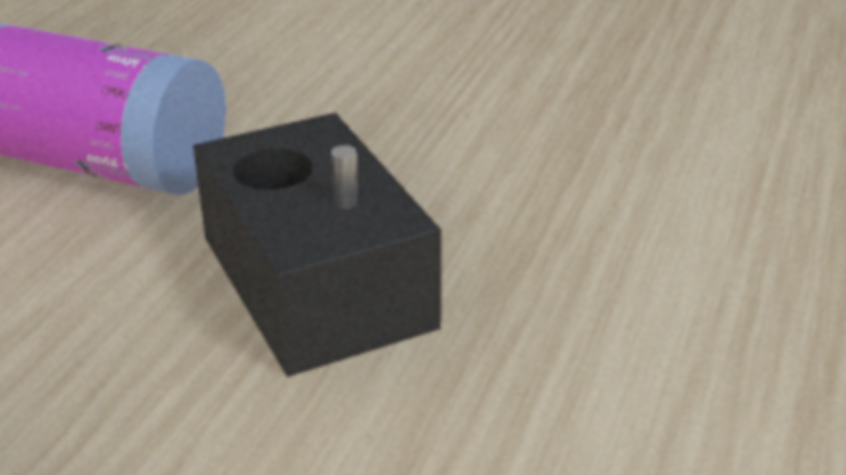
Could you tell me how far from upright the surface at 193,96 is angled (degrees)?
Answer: 0°.
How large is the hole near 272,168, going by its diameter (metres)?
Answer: 0.030 meters.
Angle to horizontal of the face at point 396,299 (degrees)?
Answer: 90°.
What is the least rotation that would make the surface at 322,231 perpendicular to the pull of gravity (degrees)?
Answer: 0°.
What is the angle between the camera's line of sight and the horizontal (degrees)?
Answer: 35°.
